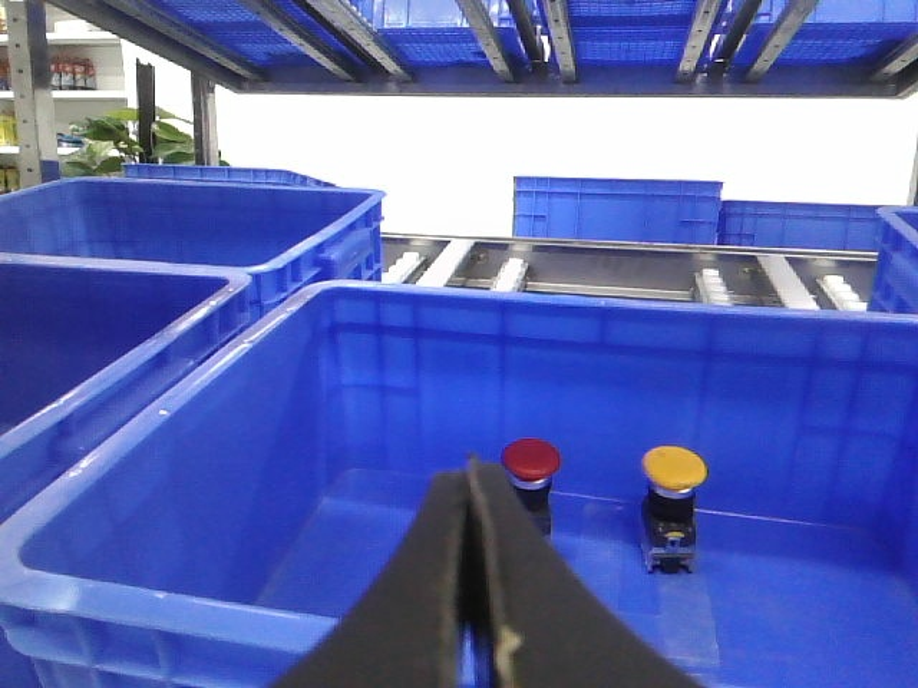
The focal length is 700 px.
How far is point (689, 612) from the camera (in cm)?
44.2
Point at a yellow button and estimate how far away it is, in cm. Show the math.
Position in the image: (673, 469)
Opposite edges: (643, 469), (707, 469)
Span in pixels = 707 - 643 = 64 px
True span ≈ 3.9 cm
Depth = focal length × true span / span in pixels = 700 × 3.9 / 64 = 42.7 cm
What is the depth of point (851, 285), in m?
1.165
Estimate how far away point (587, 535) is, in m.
0.502
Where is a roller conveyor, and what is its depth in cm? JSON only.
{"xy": [617, 273], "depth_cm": 120.2}
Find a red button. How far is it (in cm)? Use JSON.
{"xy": [531, 460], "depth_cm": 45.5}
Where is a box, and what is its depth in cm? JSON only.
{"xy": [144, 611], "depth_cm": 22.7}
